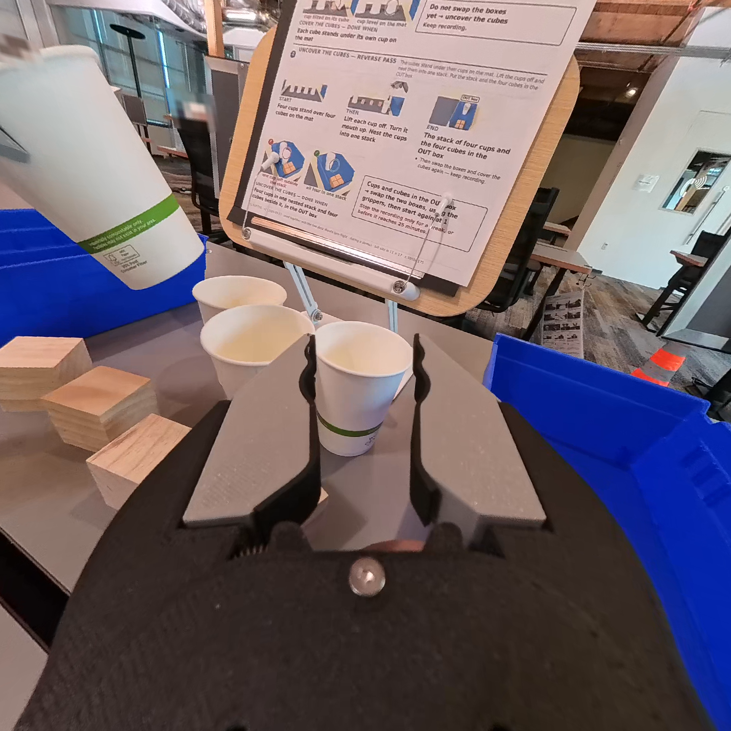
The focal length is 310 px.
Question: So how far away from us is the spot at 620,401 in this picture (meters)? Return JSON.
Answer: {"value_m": 0.335}

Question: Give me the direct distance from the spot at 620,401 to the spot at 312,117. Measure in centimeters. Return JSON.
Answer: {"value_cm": 45.0}

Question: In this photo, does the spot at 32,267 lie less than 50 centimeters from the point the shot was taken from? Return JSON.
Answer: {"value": true}

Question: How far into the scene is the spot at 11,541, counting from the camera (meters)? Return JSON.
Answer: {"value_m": 0.199}

